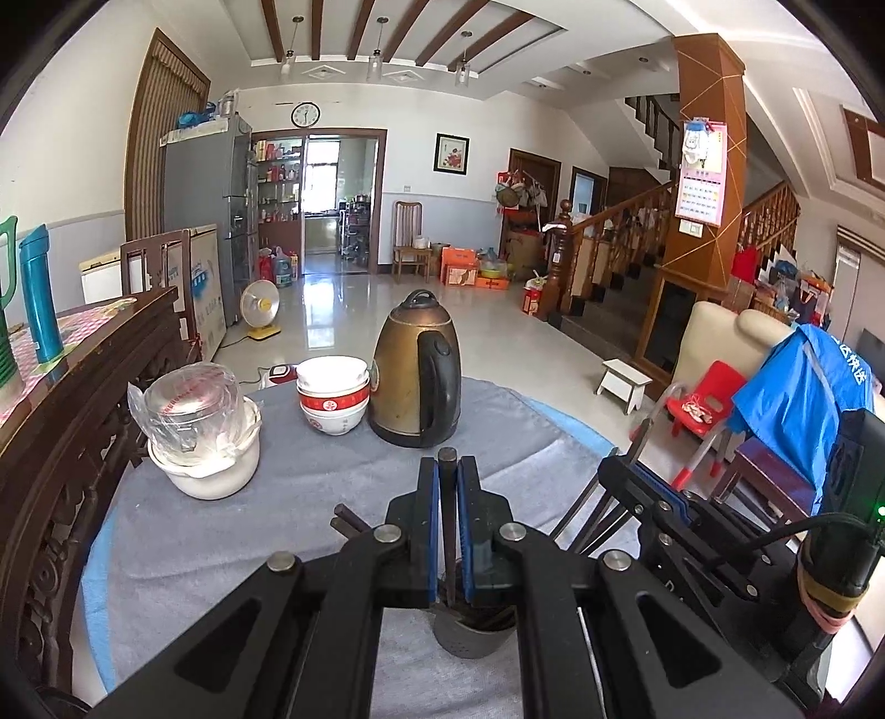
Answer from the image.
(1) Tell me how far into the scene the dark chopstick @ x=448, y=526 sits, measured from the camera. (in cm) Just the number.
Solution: 12.0
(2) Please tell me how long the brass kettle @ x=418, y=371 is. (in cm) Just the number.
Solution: 24.0
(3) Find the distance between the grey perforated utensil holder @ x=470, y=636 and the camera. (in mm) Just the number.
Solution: 212
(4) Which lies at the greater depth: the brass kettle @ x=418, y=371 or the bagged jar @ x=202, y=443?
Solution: brass kettle
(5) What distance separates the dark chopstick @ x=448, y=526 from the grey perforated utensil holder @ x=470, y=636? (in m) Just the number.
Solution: 0.176
